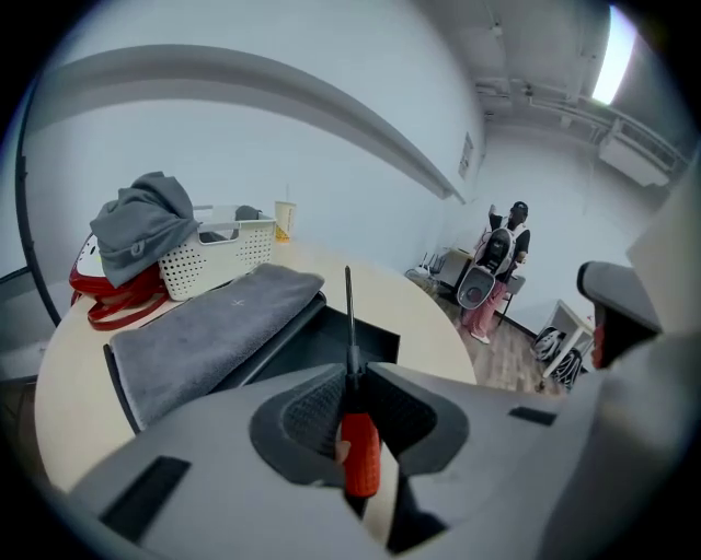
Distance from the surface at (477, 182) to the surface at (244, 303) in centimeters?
320.1 cm
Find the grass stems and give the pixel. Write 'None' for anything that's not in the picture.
None
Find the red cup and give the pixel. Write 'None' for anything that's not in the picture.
None
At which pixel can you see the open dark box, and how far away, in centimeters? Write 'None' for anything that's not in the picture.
(335, 341), 24.5 cm
